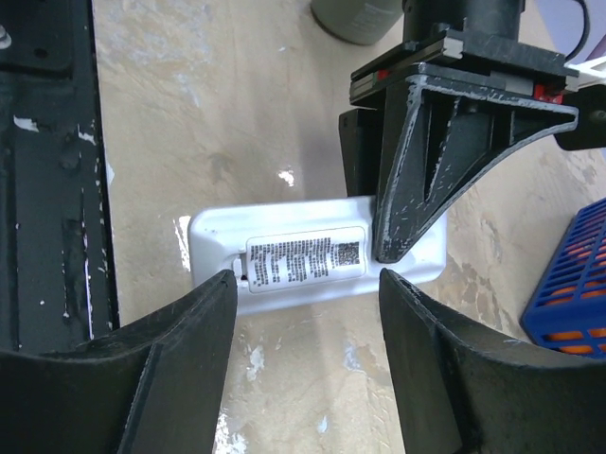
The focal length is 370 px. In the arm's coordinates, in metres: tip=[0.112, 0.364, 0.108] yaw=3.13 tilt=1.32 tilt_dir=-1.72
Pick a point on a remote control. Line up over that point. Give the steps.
Remote control: at (312, 253)
Spot straight below the gripper: (292, 285)
Gap right in the picture ≈ 0.007 m
Gap up in the picture ≈ 0.014 m
Picture right, in the arm's axes = (cos(yaw), sin(yaw)) = (cos(3.13), sin(3.13)) = (-1.000, 0.012)
Picture up, in the arm's axes = (-sin(yaw), cos(yaw)) = (-0.012, -1.000)
Move = gap right × picture right + gap up × picture up = 0.007 × (-1.000, 0.012) + 0.014 × (-0.012, -1.000) = (-0.007, -0.014) m
New position = tip + move = (0.112, 0.364) + (-0.007, -0.014) = (0.105, 0.350) m
Length of the move = √((-0.007)² + (-0.014)²) = 0.016 m
Lined up to begin with (within 0.02 m)? 0.016 < 0.02, so yes
